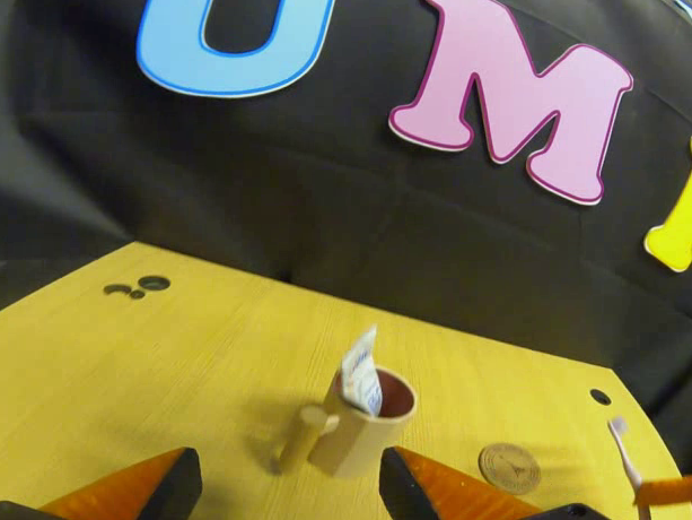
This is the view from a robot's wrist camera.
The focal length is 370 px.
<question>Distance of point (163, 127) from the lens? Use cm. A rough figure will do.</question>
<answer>49</answer>
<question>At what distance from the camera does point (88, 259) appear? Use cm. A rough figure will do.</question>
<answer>59</answer>
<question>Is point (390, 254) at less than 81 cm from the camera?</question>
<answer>yep</answer>
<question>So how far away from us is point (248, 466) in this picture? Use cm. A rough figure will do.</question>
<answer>26</answer>
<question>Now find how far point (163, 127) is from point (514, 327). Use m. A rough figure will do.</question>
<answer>0.71</answer>
